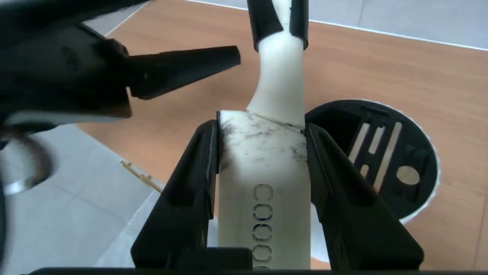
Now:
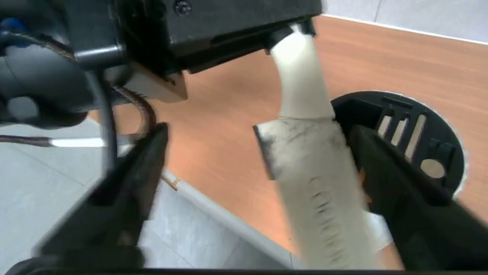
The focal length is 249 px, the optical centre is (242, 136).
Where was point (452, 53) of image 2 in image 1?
[432, 57]
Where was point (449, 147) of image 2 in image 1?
[423, 153]
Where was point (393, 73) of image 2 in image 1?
[376, 77]
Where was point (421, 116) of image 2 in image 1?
[397, 123]
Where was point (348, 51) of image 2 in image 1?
[333, 56]
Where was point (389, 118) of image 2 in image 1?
[367, 126]
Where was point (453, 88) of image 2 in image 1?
[433, 92]
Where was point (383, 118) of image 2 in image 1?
[362, 126]
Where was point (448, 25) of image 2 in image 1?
[427, 30]
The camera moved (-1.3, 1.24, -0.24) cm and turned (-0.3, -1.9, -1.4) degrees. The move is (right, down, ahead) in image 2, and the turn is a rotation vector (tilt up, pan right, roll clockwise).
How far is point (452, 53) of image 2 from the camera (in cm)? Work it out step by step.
Same point in image 1: (432, 57)
Lens distortion: small
Corrected for the turn = (432, 57) rotated by (0.3, 1.9, 1.4) degrees = (448, 58)
Parallax in y = 58 - 53 = 5 px, too small to triangulate
Depth ≈ 57.2 cm
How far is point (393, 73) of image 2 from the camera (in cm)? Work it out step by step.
Same point in image 1: (376, 77)
Lens distortion: small
Corrected for the turn = (376, 77) rotated by (0.3, 1.9, 1.4) degrees = (388, 78)
Parallax in x = 388 - 393 = -5 px, too small to triangulate
Depth ≈ 57.8 cm
